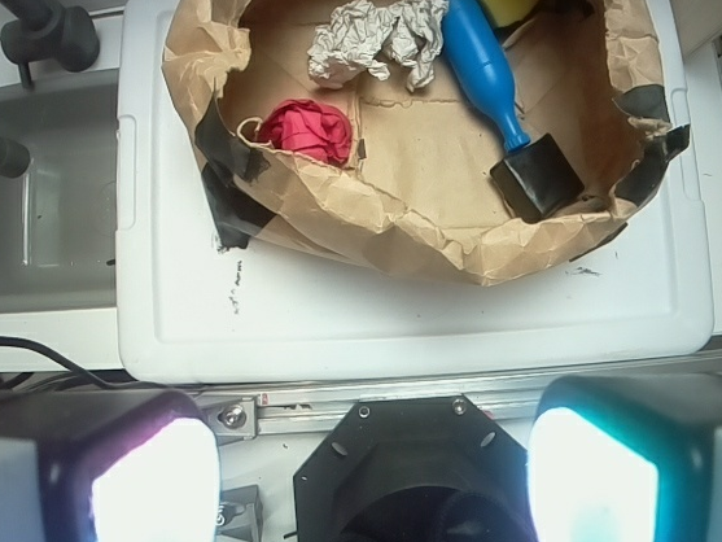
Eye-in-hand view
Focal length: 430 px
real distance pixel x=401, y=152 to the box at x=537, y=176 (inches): 3.6
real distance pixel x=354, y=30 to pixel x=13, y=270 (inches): 11.7
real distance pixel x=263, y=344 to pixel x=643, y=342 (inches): 10.2
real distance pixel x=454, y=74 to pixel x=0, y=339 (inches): 15.0
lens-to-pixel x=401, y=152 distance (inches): 11.8
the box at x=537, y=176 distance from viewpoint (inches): 10.7
